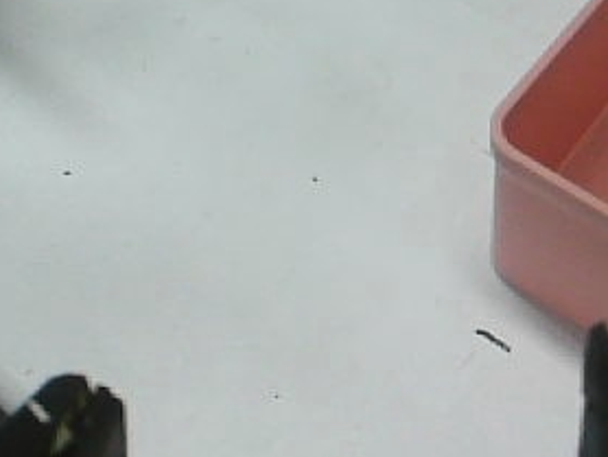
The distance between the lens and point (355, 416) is four hundred eleven millimetres.
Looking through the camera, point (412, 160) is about four hundred sixty-three millimetres away.
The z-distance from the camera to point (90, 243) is four hundred forty-eight millimetres.
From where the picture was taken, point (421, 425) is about four hundred nine millimetres away.
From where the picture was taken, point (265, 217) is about four hundred fifty-two millimetres away.
